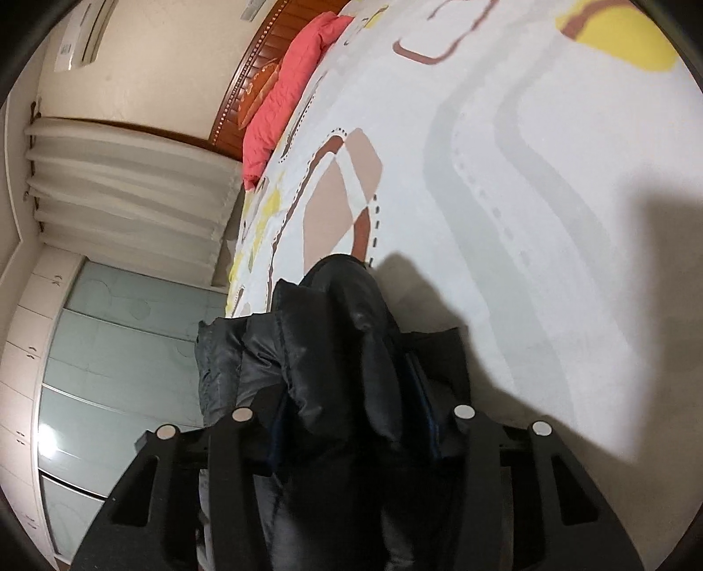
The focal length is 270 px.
[request] Please identify which of the surface at 286,170 and the surface at 513,201 is nearest the camera.
[reply] The surface at 513,201.
[request] What is the depth value of the surface at 174,321?
[reply] 1.966 metres.
[request] How far from the jacket seen at 333,351 is the surface at 286,170?
[reply] 0.512 metres.
[request] Which one's nearer, the jacket seen at 333,351 or the surface at 295,251?
[reply] The jacket seen at 333,351.
[request] Less than 3 metres from the camera: is that where the surface at 124,313 is? True or false?
[reply] True.
[request] distance from camera to the surface at 148,384?
[reply] 1.552 metres.
